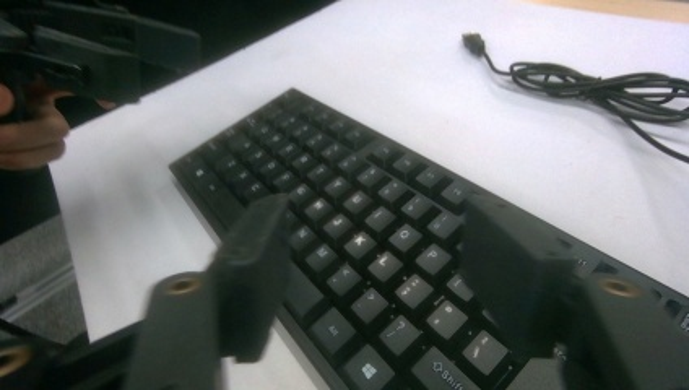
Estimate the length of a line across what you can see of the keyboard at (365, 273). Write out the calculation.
Physical span ≈ 12.5 cm
Edges: (289, 330), (481, 189)
Apparent span = √((481 − 289)² + (330 − 189)²) = 238 px
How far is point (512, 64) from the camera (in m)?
0.29
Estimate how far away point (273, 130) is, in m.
0.27
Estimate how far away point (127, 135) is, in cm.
35.5
